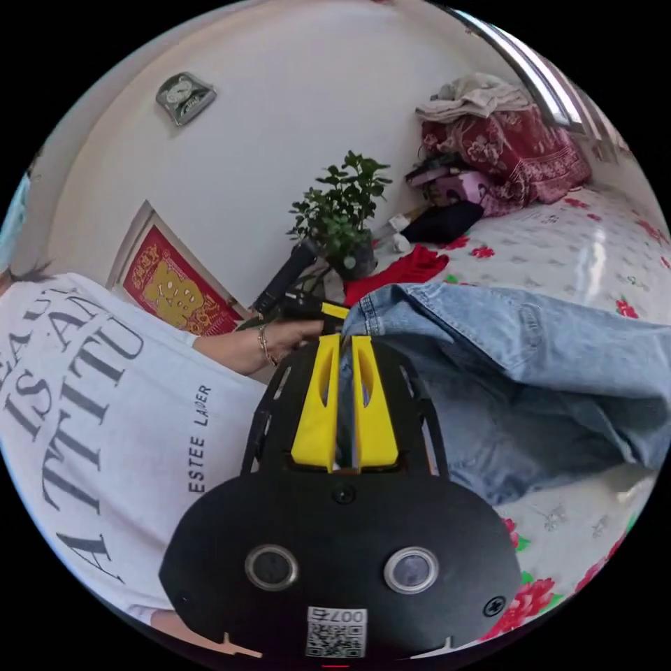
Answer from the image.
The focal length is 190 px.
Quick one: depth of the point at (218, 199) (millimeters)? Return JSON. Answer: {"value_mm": 695}
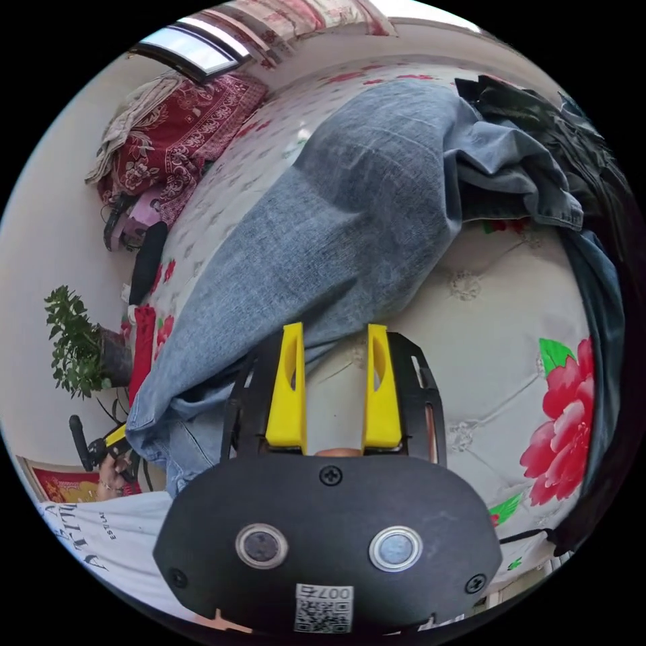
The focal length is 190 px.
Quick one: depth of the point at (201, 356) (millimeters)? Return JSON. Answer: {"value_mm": 175}
